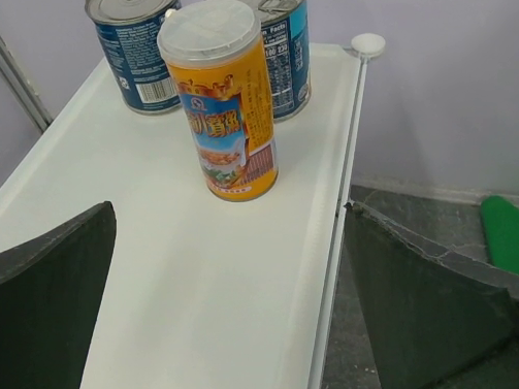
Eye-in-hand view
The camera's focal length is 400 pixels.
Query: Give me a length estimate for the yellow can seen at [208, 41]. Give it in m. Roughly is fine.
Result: 0.15 m.
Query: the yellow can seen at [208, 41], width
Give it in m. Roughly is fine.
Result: 0.06 m.
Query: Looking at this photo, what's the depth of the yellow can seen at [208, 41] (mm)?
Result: 237 mm.
